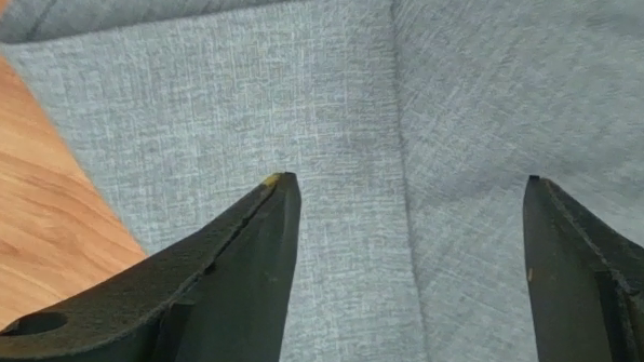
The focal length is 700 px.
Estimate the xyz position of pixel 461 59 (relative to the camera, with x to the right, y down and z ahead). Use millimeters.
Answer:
(46, -40, 225)

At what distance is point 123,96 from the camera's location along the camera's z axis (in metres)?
0.243

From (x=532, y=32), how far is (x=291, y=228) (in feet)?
0.403

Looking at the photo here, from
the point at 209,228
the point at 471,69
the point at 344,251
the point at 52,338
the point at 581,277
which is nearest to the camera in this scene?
the point at 52,338

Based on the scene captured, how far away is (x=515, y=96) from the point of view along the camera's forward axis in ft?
0.747

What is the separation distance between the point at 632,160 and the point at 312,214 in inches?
4.40

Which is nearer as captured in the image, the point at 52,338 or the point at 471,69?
the point at 52,338

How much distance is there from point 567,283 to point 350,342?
166 millimetres

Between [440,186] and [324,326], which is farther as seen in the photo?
[324,326]

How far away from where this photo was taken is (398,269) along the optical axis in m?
0.251

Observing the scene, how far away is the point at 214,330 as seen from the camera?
0.297ft

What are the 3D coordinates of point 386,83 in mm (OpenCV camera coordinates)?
(22, -32, 230)

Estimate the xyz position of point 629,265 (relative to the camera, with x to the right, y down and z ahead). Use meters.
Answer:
(0.042, 0.012, 0.093)

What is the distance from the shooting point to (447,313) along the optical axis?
0.254 m

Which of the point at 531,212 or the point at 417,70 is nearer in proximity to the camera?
the point at 531,212

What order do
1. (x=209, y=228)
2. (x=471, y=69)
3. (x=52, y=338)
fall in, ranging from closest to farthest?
(x=52, y=338) → (x=209, y=228) → (x=471, y=69)

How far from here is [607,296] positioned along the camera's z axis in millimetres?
84

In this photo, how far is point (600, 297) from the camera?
86 millimetres

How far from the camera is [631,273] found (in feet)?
0.294

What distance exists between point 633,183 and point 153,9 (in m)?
0.172

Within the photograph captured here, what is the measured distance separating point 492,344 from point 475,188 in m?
0.060

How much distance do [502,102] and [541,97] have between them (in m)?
0.013

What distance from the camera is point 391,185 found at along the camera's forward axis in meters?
0.241
